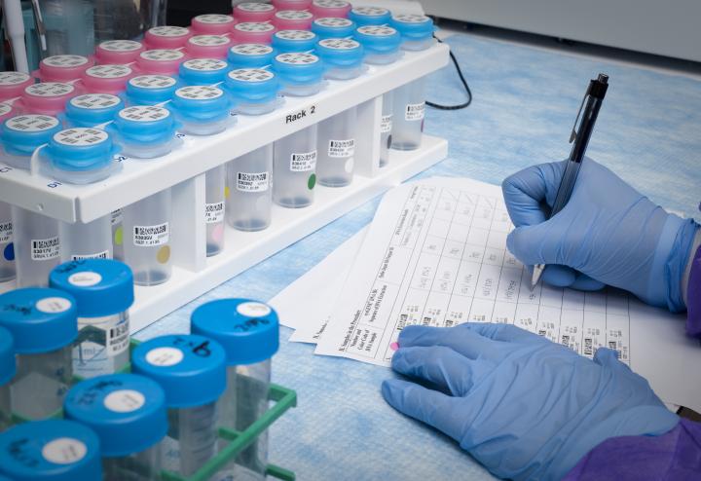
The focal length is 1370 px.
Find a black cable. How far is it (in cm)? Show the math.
Location: (463, 84)
Endpoints: (452, 51), (454, 109)
Apparent size = √((454 − 452)² + (109 − 51)²) = 58 px
Physical size ≈ 4.4 cm
Distance = focal length × physical size ÷ apparent size = 1370 × 4.4 ÷ 58 = 103.9 cm
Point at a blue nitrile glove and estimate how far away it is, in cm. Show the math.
Location: (599, 234)
Endpoints: (503, 193), (682, 269)
Apparent size = √((682 − 503)² + (269 − 193)²) = 194 px
Physical size ≈ 10.4 cm
Distance = focal length × physical size ÷ apparent size = 1370 × 10.4 ÷ 194 = 73.4 cm
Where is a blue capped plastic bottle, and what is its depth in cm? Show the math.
Location: (186, 394)
Endpoints: (178, 335), (196, 470)
Apparent size = √((196 − 178)² + (470 − 335)²) = 136 px
Physical size ≈ 5.2 cm
Distance = focal length × physical size ÷ apparent size = 1370 × 5.2 ÷ 136 = 52.4 cm
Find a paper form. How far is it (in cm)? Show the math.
Location: (316, 292)
Endpoints: (289, 339), (365, 227)
Apparent size = √((365 − 289)² + (339 − 227)²) = 135 px
Physical size ≈ 7.2 cm
Distance = focal length × physical size ÷ apparent size = 1370 × 7.2 ÷ 135 = 73.1 cm
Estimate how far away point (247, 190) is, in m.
0.766
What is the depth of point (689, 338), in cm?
71.4
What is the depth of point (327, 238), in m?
0.807
